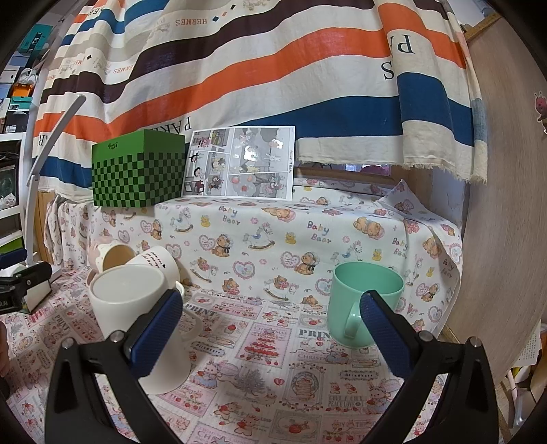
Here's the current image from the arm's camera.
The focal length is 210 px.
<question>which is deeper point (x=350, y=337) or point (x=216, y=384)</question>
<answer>Point (x=350, y=337).</answer>
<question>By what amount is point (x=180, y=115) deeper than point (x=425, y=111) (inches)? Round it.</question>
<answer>Roughly 9 inches.</answer>
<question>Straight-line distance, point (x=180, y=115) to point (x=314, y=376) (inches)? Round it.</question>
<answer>Roughly 21 inches.</answer>
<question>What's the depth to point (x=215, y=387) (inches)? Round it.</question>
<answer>Roughly 6 inches.</answer>
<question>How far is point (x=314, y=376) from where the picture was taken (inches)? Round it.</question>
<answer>Roughly 7 inches.</answer>
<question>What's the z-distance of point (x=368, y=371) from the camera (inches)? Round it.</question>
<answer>Roughly 7 inches.</answer>
